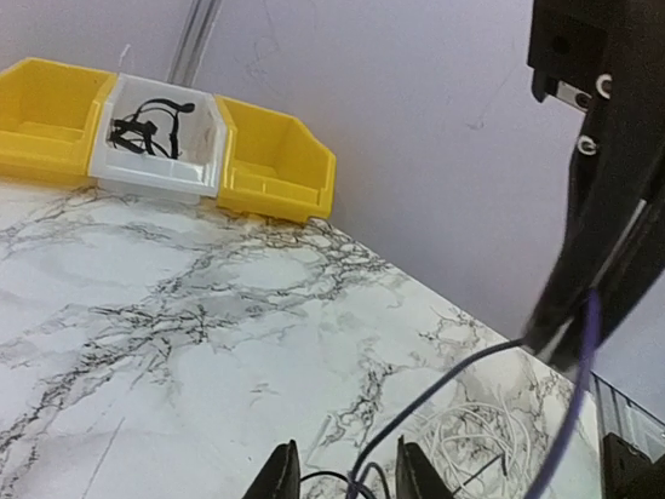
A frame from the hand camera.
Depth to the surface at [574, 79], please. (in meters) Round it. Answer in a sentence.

Relative to the camera, the surface at [574, 79] sits at a depth of 0.11 meters.

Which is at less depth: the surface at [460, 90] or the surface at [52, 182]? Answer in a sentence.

Of the surface at [460, 90] and the surface at [52, 182], the one in front from the camera's view is the surface at [52, 182].

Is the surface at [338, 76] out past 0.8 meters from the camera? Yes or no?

no

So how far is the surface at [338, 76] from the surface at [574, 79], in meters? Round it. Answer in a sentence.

The segment joining the surface at [338, 76] and the surface at [574, 79] has a length of 0.42 meters.

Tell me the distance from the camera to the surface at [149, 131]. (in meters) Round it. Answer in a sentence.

Measured from the camera, the surface at [149, 131] is 0.35 meters away.

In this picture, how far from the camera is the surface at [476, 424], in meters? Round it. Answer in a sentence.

Along the camera's viewing axis, the surface at [476, 424] is 0.27 meters out.

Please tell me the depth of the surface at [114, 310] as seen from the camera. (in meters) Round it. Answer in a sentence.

In this image, the depth of the surface at [114, 310] is roughly 0.23 meters.

